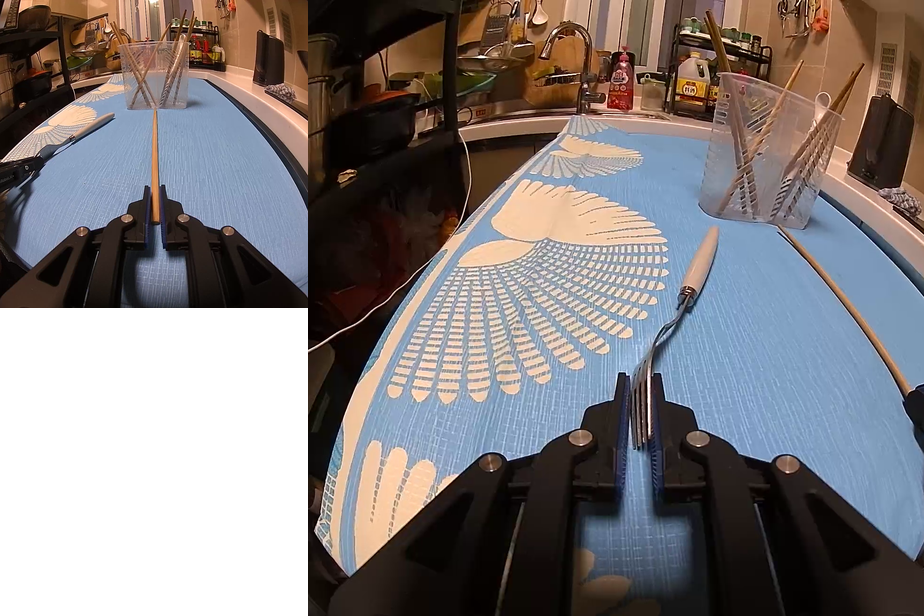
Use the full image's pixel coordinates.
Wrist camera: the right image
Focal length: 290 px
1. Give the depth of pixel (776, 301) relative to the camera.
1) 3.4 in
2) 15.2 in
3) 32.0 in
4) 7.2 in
4) 7.2 in
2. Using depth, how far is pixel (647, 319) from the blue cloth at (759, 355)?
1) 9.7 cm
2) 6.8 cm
2) 6.8 cm
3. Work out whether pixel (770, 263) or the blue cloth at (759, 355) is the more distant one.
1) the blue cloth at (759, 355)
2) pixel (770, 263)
2) pixel (770, 263)
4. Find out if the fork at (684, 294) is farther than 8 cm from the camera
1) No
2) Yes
2) Yes
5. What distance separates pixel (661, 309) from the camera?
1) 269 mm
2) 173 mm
2) 173 mm
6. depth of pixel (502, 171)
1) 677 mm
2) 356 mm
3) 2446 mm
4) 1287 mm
1) 677 mm
